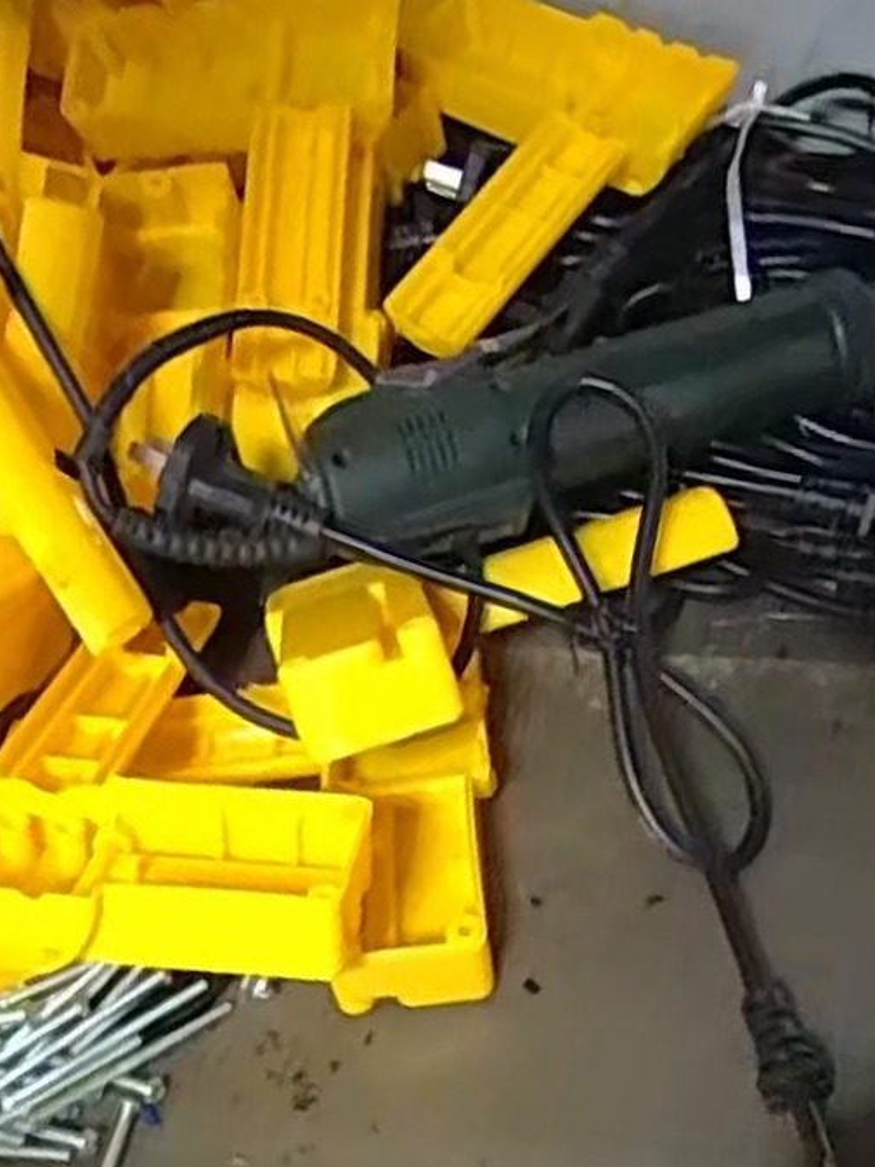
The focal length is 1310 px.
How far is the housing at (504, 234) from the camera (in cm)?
43.7
